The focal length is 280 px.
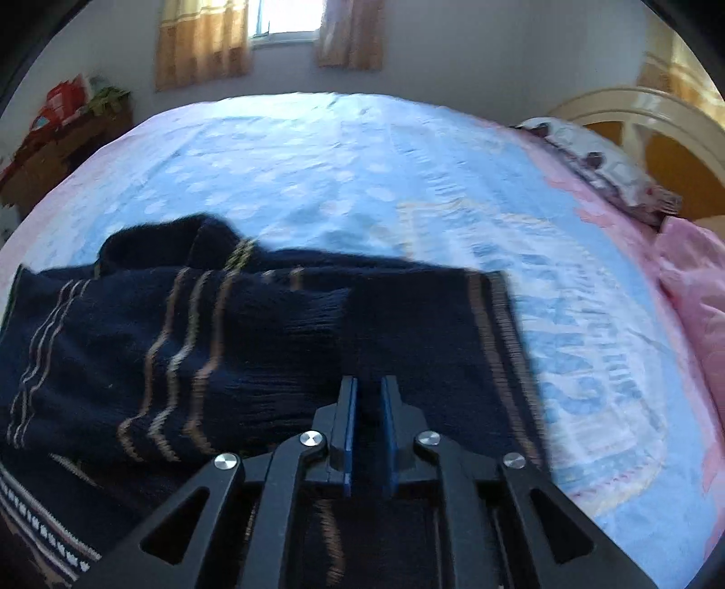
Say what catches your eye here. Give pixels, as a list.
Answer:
- cream headboard (635,118)

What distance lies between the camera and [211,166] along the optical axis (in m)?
0.298

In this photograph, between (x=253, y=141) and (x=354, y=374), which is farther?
(x=253, y=141)

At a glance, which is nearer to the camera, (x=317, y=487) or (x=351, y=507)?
(x=317, y=487)

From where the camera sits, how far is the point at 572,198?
0.377 m

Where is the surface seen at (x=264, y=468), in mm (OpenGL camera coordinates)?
(-28, -44, -64)

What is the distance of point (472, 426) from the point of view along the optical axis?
119 millimetres

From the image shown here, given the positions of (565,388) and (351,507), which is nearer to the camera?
(351,507)

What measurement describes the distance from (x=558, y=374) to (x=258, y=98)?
1005mm

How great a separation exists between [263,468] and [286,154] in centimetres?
37.2

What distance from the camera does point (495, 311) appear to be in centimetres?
16.3

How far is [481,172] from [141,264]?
0.428m

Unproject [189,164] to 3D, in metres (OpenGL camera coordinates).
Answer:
(-0.259, 0.212, -0.305)

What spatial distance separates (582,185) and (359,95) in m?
0.770

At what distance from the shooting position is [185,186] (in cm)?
26.2

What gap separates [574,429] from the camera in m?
0.130

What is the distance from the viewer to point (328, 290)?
0.490 feet

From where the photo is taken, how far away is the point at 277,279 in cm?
15.2
